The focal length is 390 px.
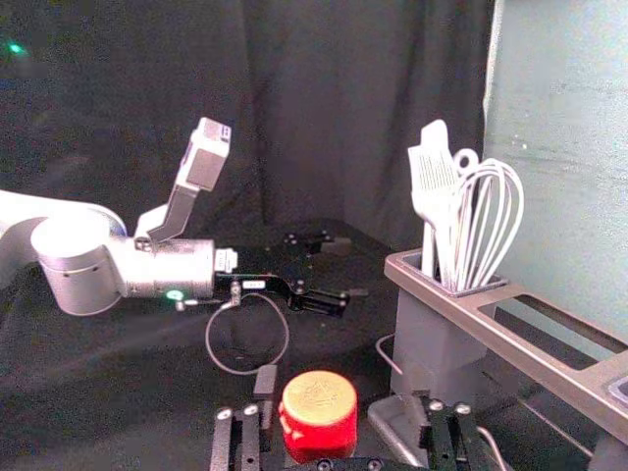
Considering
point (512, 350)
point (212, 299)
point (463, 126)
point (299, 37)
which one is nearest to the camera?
point (512, 350)

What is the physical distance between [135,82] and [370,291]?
1.707 feet

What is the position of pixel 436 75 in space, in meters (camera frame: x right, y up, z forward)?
(0.257, 0.337, 0.802)

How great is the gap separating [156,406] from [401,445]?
0.735ft

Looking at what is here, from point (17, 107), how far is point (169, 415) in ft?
1.857

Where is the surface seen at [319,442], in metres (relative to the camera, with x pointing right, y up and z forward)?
(0.002, -0.077, 0.144)

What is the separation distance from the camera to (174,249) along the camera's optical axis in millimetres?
353

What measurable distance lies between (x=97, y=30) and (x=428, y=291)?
651mm

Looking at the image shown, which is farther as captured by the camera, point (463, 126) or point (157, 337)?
point (463, 126)

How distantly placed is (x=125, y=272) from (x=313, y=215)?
57.3 cm

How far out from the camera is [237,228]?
0.823 meters

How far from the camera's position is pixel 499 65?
0.795m

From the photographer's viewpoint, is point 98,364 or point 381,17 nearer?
point 98,364

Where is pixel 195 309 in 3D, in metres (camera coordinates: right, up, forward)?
(-0.157, -0.098, 0.515)

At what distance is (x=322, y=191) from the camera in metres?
0.863

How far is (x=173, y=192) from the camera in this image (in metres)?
0.305

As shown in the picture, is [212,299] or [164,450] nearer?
[164,450]

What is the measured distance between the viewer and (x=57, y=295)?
34.0 cm

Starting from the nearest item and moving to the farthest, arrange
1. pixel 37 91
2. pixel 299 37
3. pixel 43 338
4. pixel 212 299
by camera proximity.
pixel 212 299 < pixel 43 338 < pixel 37 91 < pixel 299 37

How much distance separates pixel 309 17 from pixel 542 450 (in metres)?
0.728

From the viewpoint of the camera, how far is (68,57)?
0.604 metres

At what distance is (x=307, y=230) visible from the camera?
2.750 ft

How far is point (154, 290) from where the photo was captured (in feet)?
1.153
